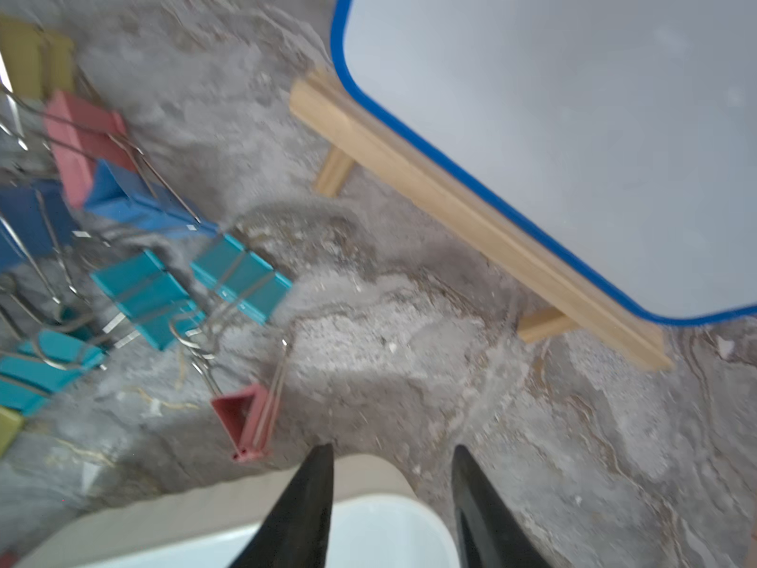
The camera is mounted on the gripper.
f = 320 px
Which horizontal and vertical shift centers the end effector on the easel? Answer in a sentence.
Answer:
Jog 14mm to the left and 76mm up.
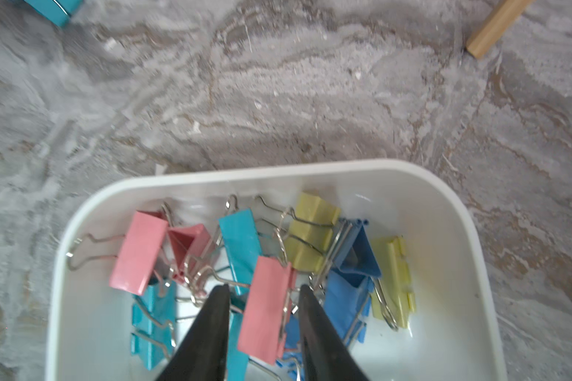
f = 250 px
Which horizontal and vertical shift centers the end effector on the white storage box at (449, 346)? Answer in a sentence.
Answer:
Jog 118mm to the right and 85mm down.
